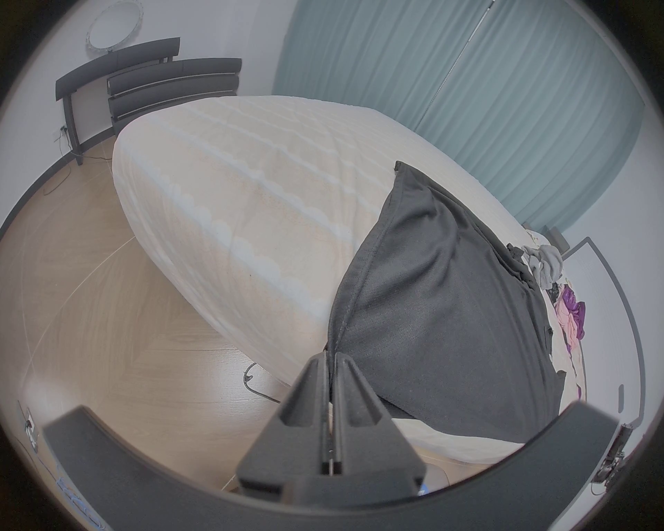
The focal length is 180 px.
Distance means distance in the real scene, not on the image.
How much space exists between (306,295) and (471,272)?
8.89 inches

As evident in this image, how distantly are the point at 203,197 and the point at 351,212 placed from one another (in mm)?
156

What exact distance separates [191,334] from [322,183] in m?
0.501

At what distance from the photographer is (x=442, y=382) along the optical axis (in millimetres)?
118

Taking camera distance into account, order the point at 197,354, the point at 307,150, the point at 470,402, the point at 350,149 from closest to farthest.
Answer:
the point at 470,402 < the point at 307,150 < the point at 350,149 < the point at 197,354

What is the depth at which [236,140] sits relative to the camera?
0.209 m

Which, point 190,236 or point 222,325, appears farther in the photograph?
point 222,325

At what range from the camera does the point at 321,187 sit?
20.3 cm

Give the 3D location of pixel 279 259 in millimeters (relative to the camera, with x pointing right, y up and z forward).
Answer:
(-41, 5, 142)

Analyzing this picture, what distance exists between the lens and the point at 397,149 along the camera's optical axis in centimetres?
44.5

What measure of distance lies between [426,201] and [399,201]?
0.065 meters

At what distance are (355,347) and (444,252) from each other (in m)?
0.158

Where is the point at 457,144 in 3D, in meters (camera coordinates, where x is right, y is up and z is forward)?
(1.032, 0.990, 1.096)

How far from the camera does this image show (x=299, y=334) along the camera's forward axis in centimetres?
13.4

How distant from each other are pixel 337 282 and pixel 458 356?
0.134m

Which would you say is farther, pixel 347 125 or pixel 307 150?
pixel 347 125

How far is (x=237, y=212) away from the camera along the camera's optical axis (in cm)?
15.0

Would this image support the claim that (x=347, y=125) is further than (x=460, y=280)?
Yes

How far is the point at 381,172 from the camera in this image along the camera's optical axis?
0.288 m

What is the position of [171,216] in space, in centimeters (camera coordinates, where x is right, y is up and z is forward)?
(-15.9, 4.9, 13.8)

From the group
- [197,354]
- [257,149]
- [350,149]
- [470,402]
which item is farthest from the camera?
[197,354]

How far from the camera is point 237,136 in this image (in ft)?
0.710

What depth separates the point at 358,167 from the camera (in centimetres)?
26.7
